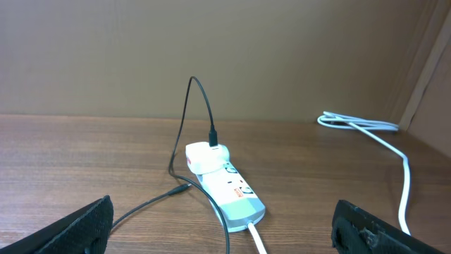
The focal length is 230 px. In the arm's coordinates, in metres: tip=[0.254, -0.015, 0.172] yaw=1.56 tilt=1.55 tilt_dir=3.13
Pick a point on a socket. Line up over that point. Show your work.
Socket: pixel (236, 194)
Going straight down, the gripper lands: below the picture
Error right in the picture ≈ 0.026 m
Error up in the picture ≈ 0.191 m
Picture right, in the arm's axes = (cos(yaw), sin(yaw)) = (cos(1.56), sin(1.56)) = (0.011, 1.000)
Picture up, in the arm's axes = (-sin(yaw), cos(yaw)) = (-1.000, 0.011)
Move = error right · picture right + error up · picture up = 0.026 · (0.011, 1.000) + 0.191 · (-1.000, 0.011) = (-0.191, 0.028) m
New position = tip + move = (0.254, -0.015) + (-0.191, 0.028) = (0.063, 0.013) m
Distance to move = √((-0.191)² + 0.028²) = 0.193 m
Lined up already (within 0.02 m)? 0.193 ≥ 0.02, so no
